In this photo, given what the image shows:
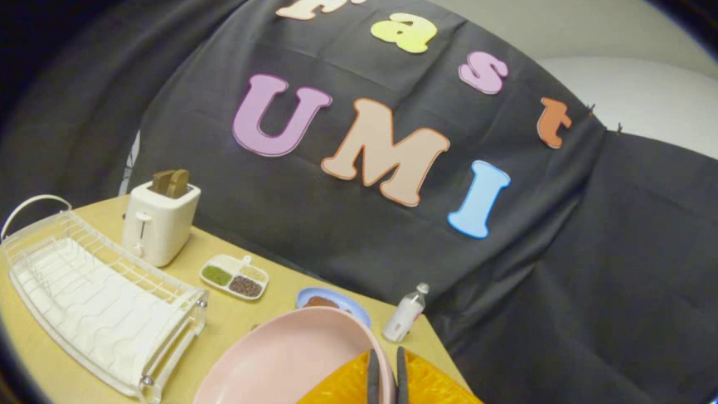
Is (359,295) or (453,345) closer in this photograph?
(359,295)

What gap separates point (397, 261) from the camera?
0.911m

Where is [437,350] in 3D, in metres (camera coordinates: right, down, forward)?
(0.218, 0.483, 0.643)

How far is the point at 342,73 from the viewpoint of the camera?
87.9cm

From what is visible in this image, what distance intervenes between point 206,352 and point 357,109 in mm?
880

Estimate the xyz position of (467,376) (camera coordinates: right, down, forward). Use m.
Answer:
(0.429, 0.803, 0.822)

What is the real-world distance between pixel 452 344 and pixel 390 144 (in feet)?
3.024

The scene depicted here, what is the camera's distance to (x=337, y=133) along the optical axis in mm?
889

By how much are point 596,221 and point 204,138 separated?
1537 mm

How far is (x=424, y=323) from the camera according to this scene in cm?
79.6

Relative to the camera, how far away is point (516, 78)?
0.903m

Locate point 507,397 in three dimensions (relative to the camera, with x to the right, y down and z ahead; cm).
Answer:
(51.9, 78.4, 60.9)

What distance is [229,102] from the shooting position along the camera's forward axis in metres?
0.854

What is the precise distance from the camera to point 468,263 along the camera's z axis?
89.3 cm

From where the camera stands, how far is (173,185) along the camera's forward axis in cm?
52.7

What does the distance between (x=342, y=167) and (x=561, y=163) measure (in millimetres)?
907

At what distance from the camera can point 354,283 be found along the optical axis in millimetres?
902

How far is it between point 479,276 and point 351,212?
55.1cm

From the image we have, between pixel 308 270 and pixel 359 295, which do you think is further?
pixel 308 270

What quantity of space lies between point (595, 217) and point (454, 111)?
74.4cm
